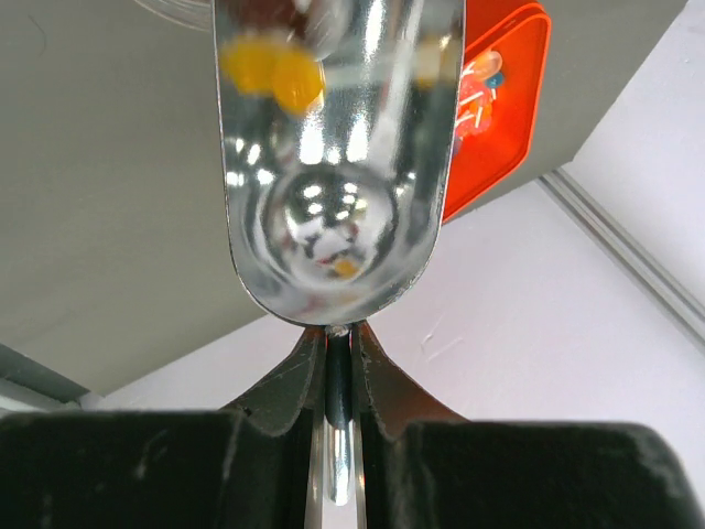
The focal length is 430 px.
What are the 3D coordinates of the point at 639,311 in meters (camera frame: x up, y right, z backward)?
(-0.059, 0.394, -0.586)

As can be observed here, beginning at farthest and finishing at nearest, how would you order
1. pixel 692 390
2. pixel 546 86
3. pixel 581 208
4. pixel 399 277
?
pixel 581 208, pixel 692 390, pixel 546 86, pixel 399 277

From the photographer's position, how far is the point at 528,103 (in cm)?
33.1

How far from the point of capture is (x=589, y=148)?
625 mm

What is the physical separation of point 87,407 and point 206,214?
0.295m

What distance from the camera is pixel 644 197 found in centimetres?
58.3

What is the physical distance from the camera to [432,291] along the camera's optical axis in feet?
1.876

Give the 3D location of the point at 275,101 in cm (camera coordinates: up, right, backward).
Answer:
(3.9, -1.8, -10.0)

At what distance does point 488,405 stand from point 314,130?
0.480 m

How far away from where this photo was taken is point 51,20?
172 mm

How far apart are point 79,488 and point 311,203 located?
8.7 cm

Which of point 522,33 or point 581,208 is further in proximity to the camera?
point 581,208

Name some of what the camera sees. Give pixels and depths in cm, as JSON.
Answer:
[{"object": "orange tray", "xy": [512, 122], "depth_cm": 37.5}]

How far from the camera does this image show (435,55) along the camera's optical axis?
10.3 centimetres

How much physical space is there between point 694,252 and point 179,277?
62.1cm

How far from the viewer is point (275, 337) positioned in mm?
520

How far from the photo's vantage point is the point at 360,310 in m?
0.120

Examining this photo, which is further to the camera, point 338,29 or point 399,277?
point 399,277
